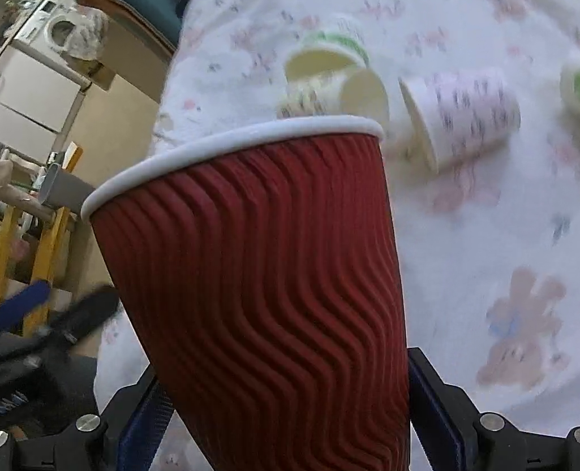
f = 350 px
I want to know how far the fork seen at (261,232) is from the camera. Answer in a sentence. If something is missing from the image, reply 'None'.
None

Depth to the spot at (354,414), please. Tell me briefly.
7cm from the camera.

